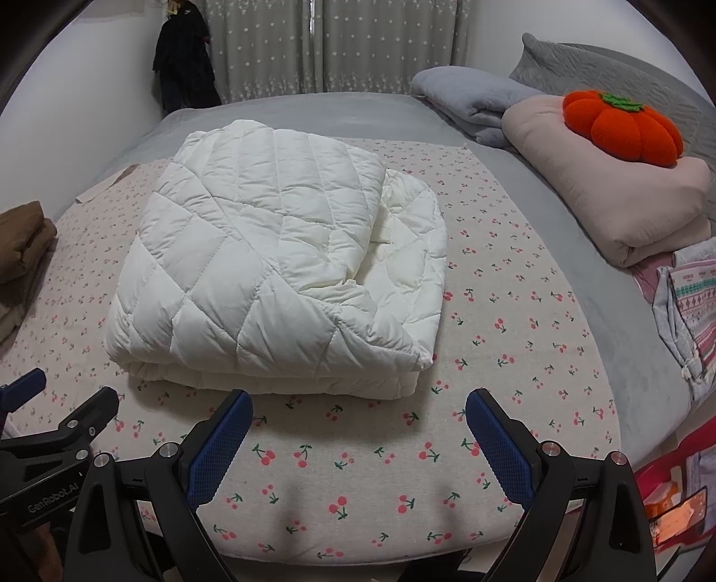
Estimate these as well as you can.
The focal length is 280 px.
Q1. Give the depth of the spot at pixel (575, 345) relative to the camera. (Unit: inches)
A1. I'd say 8.9 in.

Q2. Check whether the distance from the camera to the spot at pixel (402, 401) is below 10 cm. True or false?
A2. false

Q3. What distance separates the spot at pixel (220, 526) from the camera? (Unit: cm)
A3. That's 12.6 cm.

